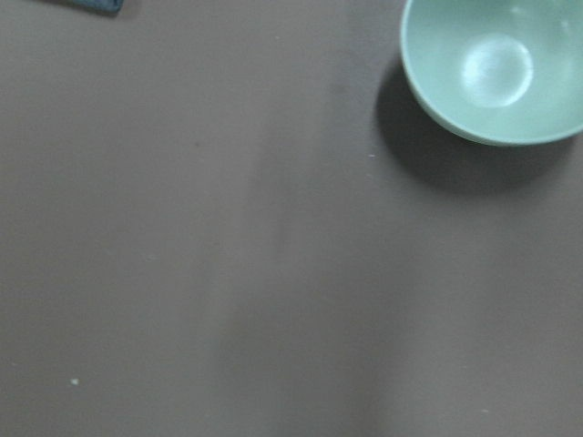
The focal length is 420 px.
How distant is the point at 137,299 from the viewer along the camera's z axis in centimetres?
32.0

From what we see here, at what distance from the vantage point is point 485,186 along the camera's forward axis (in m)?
0.289

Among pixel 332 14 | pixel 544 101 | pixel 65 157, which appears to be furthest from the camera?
pixel 65 157

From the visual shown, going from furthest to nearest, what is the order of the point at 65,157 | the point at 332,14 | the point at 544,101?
the point at 65,157 → the point at 332,14 → the point at 544,101

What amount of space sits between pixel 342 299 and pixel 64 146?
25.2 cm

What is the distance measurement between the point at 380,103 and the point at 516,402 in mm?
223

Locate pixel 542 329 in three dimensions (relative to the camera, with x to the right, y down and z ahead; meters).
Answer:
(0.164, 0.074, 0.276)

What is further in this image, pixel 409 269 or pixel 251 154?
pixel 251 154

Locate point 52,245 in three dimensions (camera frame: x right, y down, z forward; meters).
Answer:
(-0.191, 0.022, 0.334)

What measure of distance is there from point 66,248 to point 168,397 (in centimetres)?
14.1

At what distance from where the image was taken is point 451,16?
0.953 feet

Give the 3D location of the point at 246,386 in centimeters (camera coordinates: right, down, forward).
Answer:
(-3.3, 12.2, 30.2)

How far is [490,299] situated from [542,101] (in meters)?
0.135

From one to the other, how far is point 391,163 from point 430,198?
0.037 meters

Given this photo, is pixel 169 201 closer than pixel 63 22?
Yes

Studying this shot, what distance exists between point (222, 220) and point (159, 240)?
52 millimetres

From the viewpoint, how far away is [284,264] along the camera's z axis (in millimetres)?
305

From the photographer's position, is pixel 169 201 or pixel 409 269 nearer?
pixel 409 269

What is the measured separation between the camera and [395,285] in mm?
292

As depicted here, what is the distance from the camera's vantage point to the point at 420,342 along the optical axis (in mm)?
287

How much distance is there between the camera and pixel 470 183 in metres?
0.290

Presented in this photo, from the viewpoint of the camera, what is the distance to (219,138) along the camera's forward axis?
0.320m

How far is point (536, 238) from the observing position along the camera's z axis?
281 mm
